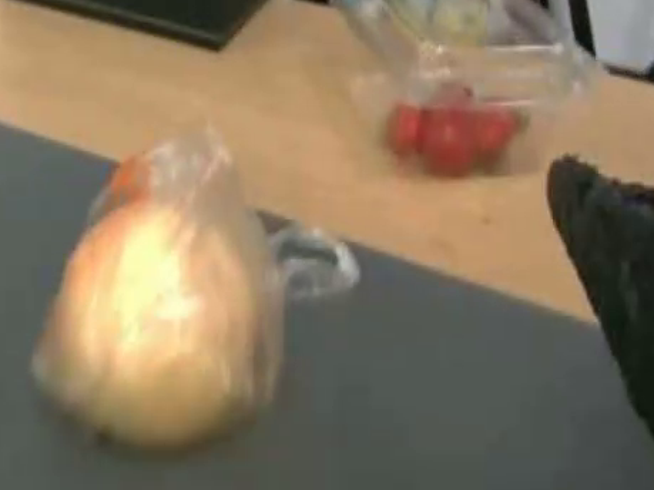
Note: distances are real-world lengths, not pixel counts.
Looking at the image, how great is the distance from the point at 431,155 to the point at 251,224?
0.16 meters

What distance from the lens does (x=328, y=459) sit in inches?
10.28

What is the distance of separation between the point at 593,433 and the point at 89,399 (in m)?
0.19

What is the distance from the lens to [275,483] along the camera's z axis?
0.822 feet

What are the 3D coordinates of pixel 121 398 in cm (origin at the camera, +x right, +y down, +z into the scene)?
(-7.0, 3.9, 23.0)

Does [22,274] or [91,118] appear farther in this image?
[91,118]

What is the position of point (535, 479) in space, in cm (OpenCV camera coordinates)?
(7.3, 6.3, 27.1)

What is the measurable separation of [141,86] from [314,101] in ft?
0.38

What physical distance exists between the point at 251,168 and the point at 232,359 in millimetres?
166

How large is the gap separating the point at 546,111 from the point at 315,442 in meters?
0.23

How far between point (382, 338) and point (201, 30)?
0.26 m

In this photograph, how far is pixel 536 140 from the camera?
43.3 centimetres

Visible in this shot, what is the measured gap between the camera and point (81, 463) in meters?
0.24

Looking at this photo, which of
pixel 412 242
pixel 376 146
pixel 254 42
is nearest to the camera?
pixel 412 242

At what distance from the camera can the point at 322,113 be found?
451mm

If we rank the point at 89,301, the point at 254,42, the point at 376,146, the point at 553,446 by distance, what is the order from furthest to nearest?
the point at 254,42, the point at 376,146, the point at 553,446, the point at 89,301

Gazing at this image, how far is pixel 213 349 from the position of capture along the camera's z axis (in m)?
0.24

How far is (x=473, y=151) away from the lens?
0.41m

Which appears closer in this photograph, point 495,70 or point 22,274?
point 22,274

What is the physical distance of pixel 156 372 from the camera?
231mm

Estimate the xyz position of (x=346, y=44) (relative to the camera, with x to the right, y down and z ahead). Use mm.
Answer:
(14, -116, 534)

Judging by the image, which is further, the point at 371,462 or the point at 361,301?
the point at 361,301

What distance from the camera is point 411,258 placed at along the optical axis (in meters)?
0.36
